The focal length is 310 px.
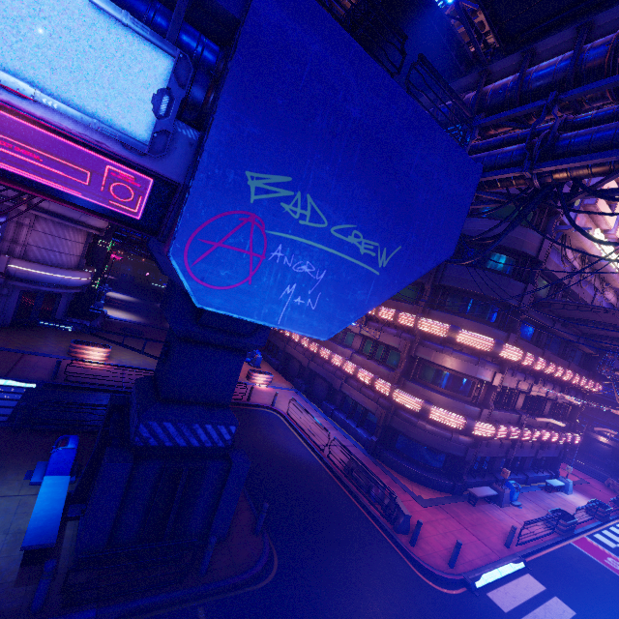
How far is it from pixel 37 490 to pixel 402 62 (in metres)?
15.6

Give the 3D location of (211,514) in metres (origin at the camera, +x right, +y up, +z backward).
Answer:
(-3.05, -6.36, -9.62)

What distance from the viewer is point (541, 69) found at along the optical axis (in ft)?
33.1

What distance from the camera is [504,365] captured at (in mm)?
18422

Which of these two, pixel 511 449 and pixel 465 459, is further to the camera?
pixel 511 449

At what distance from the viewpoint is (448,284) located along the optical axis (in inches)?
744

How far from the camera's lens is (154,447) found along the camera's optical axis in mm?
8812

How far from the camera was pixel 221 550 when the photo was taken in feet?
31.2

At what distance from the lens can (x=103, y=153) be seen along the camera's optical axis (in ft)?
16.4

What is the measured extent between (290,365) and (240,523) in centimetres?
2104

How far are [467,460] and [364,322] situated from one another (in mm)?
10994

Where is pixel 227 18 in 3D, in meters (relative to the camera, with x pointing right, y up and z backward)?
(-1.41, 5.03, -5.36)

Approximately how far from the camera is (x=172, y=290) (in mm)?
9391

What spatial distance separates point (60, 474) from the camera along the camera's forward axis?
391 inches

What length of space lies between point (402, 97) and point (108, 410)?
12.6m

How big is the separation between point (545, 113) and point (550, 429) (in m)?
23.8

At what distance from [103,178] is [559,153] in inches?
462

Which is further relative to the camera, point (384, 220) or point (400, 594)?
point (400, 594)

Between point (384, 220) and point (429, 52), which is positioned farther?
point (429, 52)

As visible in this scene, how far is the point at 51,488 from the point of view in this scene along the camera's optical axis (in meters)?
8.77

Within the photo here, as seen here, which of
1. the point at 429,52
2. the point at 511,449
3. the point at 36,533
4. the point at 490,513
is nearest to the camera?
the point at 36,533

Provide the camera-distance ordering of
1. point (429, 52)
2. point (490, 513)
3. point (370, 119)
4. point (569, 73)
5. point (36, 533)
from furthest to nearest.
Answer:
1. point (490, 513)
2. point (429, 52)
3. point (569, 73)
4. point (36, 533)
5. point (370, 119)

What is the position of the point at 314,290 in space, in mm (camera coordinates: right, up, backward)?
(121, 428, -7020)
